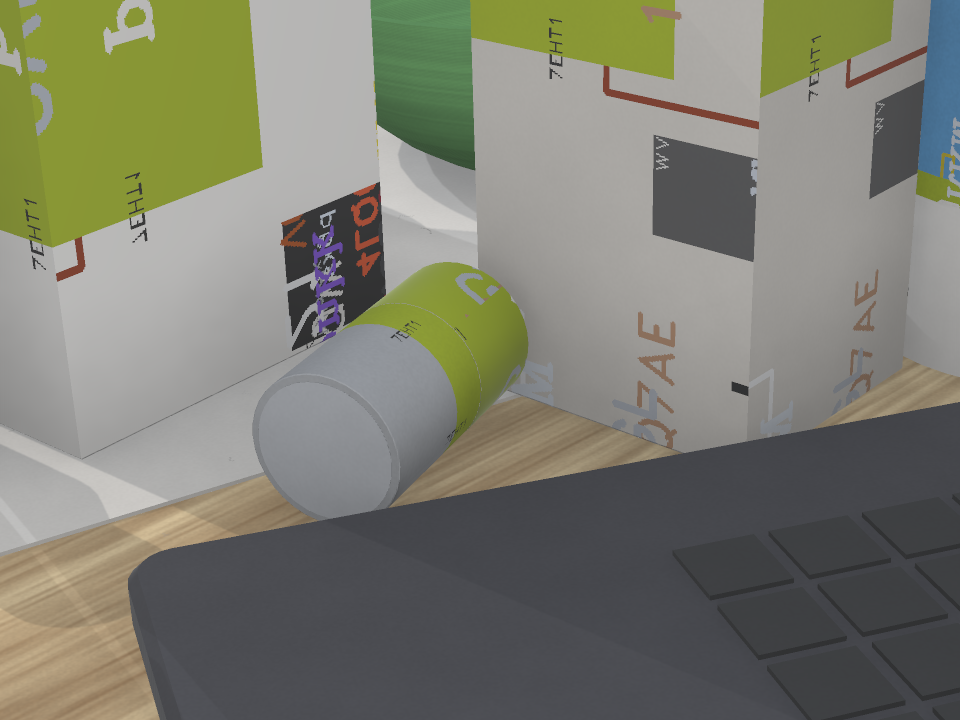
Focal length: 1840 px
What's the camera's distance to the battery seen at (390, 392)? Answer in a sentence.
From the lens, the battery seen at (390, 392) is about 354 millimetres away.
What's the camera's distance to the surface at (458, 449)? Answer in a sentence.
From the lens, the surface at (458, 449) is about 395 millimetres away.
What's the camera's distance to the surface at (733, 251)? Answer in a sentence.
From the lens, the surface at (733, 251) is about 360 millimetres away.
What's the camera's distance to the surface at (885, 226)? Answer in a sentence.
From the lens, the surface at (885, 226) is about 396 millimetres away.
